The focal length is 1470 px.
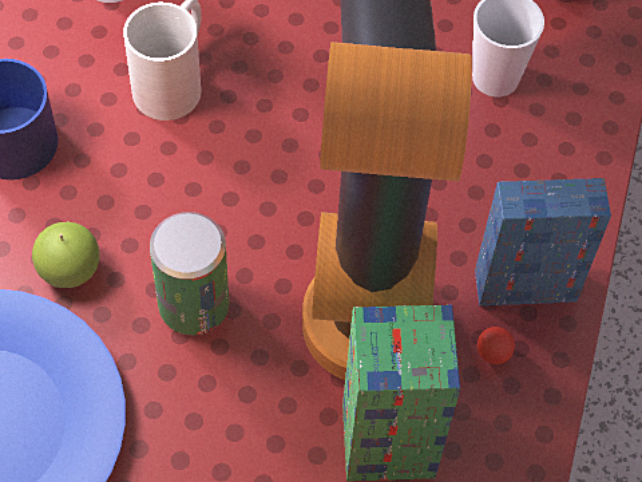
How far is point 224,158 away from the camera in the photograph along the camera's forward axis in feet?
4.79

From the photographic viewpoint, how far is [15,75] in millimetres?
1427

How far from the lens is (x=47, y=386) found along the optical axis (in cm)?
133.2

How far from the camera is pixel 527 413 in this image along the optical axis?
1.34 m

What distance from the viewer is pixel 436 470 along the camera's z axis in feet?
4.22

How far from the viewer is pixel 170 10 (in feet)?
4.68

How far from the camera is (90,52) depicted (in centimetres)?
151.6

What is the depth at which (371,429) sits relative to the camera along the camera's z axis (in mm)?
1194
